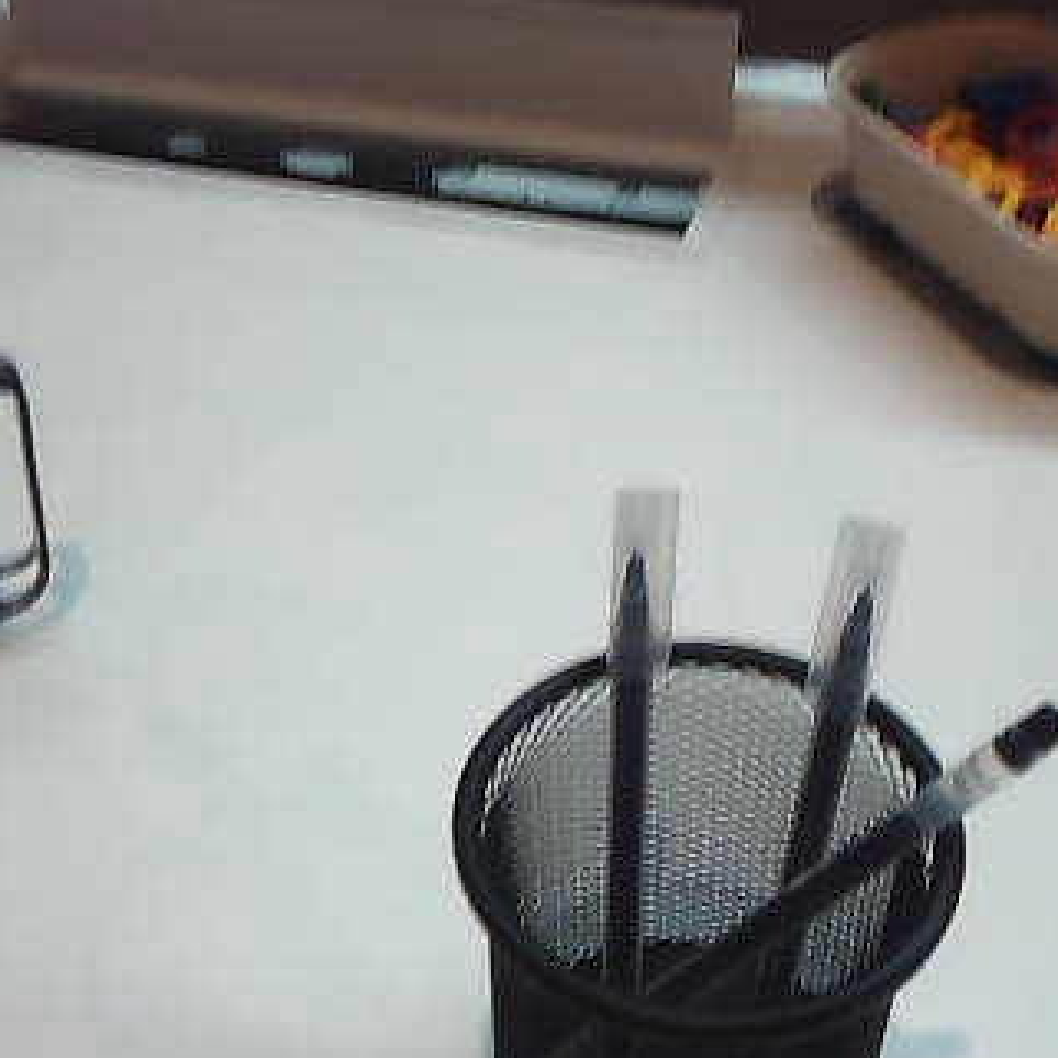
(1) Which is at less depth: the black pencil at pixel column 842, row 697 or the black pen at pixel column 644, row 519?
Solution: I'd say the black pencil.
